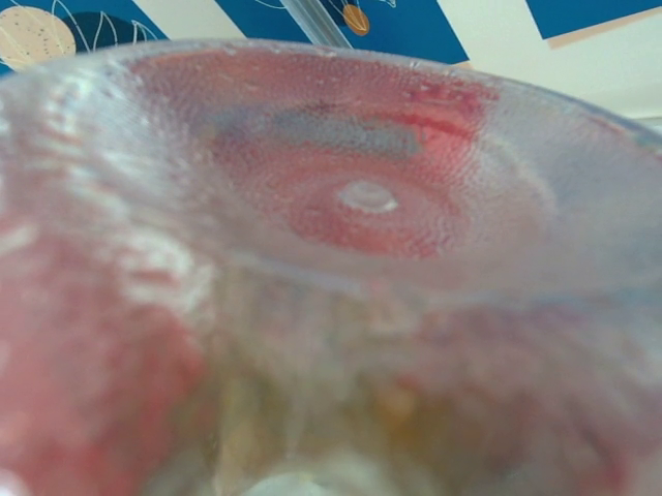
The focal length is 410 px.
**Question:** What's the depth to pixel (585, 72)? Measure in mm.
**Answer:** 518 mm

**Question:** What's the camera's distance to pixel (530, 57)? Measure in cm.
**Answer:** 55.3 cm

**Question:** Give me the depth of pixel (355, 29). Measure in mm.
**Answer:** 748 mm

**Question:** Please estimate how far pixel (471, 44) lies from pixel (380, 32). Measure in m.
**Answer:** 0.180 m

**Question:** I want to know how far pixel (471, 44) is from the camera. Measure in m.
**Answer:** 0.603 m

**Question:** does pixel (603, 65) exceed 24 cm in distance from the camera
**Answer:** yes

